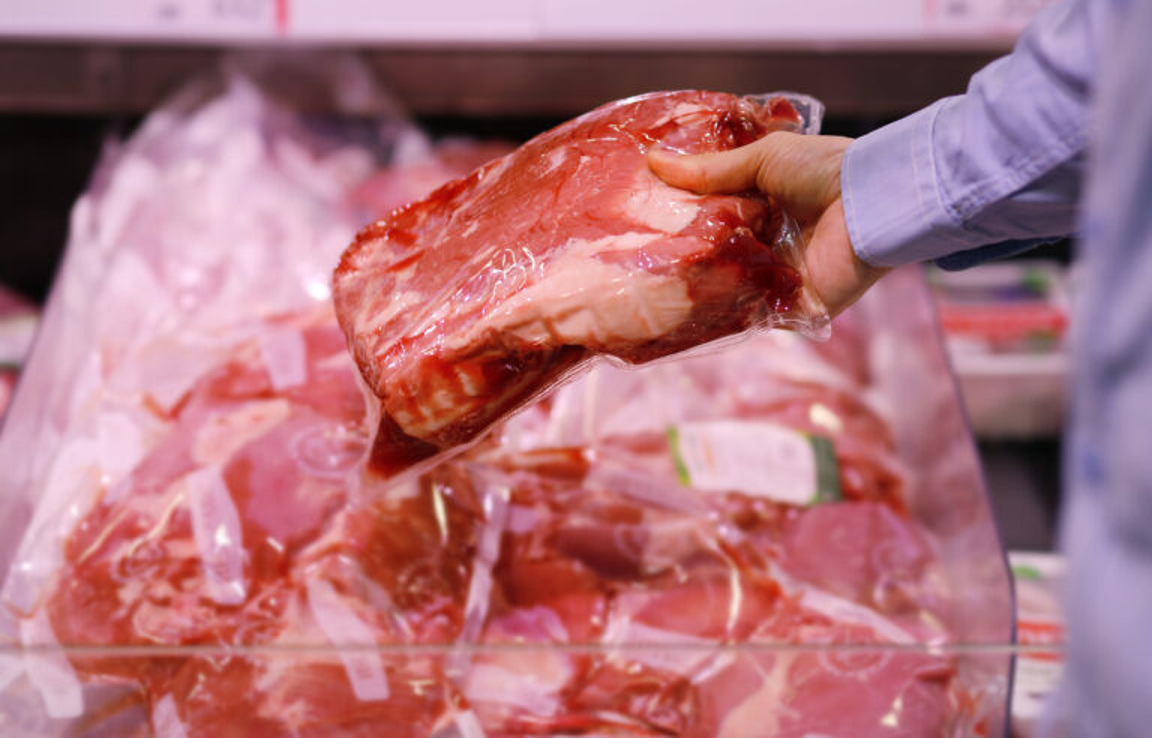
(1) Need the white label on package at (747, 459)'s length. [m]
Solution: ~0.102 m
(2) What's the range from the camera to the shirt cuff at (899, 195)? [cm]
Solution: ~78.6 cm
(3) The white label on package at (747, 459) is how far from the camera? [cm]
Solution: ~103.9 cm
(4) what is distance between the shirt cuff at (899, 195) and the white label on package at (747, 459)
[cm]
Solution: ~29.7 cm
